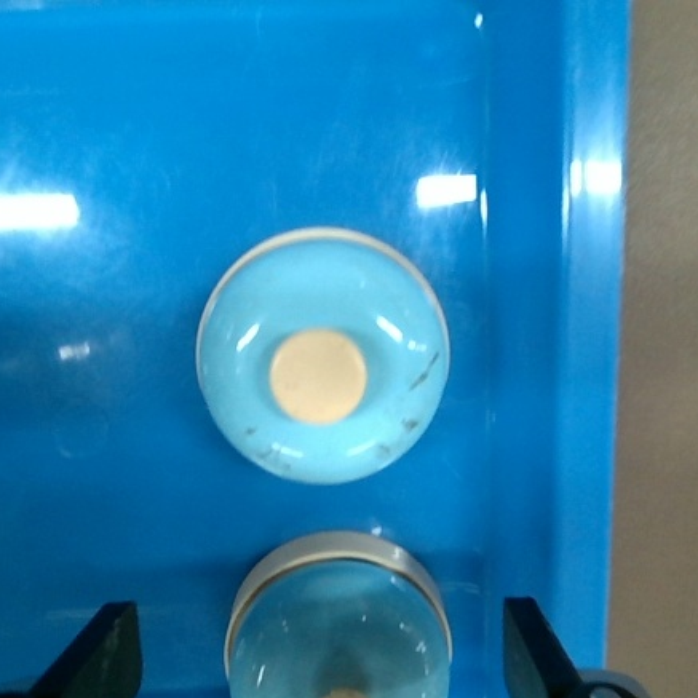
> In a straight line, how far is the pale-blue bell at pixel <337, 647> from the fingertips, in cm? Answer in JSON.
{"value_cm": 1.7}
